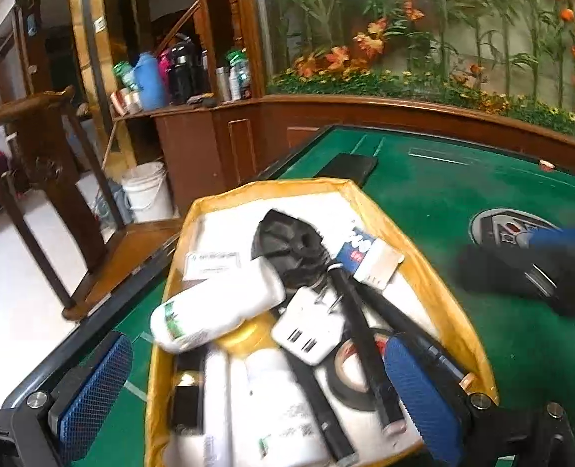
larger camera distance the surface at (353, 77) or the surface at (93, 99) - the surface at (93, 99)
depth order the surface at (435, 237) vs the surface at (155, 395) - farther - the surface at (435, 237)
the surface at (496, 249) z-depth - 28 cm
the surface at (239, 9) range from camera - 122 cm
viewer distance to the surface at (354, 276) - 23 cm
